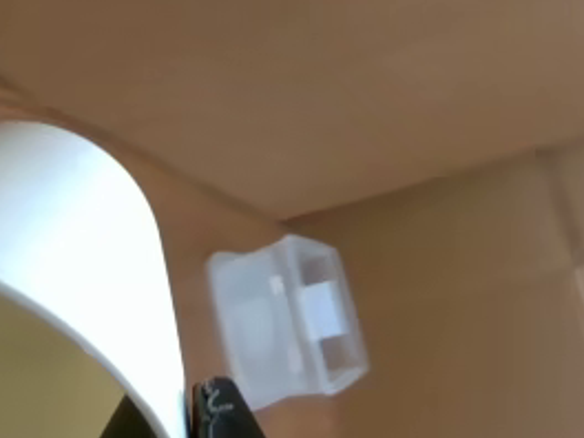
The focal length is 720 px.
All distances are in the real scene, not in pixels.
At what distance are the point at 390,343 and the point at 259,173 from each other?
0.523 m

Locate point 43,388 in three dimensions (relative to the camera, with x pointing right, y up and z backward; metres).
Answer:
(-0.046, -0.031, -0.129)

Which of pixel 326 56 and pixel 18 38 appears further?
pixel 326 56

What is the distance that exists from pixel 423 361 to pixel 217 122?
2.519ft

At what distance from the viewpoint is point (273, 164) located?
953 mm

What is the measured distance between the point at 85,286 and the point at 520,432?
1.337 m

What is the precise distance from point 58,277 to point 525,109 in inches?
38.50

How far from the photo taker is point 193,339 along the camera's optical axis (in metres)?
0.752

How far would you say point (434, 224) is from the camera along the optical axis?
1.361 metres

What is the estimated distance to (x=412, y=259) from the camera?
1.367 meters

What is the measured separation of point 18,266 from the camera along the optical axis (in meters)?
0.074

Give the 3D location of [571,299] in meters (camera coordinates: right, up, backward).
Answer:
(0.461, -0.131, -1.304)

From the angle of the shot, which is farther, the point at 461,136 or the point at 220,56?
the point at 461,136

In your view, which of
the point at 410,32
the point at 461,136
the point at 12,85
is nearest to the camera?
the point at 12,85

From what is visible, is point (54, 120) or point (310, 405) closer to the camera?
point (54, 120)

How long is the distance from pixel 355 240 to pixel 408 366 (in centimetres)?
24.2

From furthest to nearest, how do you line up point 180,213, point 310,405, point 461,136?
1. point 310,405
2. point 461,136
3. point 180,213

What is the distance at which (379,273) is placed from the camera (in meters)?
1.380

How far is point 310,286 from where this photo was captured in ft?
3.745

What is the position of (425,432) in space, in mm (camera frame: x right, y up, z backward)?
(225, -370, -1344)

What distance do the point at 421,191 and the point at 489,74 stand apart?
1.915ft

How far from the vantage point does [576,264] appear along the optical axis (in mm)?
1306

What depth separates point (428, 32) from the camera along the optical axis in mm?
636
